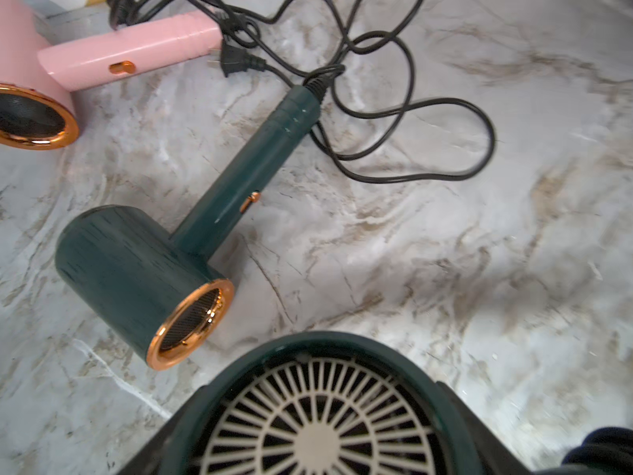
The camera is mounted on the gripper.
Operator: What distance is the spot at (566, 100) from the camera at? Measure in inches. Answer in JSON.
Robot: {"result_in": 9.9}
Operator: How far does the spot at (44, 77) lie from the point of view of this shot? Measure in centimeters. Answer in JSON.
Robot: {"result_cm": 25.0}
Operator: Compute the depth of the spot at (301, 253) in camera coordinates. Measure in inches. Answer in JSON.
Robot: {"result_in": 9.6}
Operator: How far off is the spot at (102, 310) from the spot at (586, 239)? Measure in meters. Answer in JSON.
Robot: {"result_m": 0.382}
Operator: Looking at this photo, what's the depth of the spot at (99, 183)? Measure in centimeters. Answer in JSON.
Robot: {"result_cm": 27.7}
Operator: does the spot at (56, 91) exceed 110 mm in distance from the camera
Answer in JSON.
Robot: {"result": true}
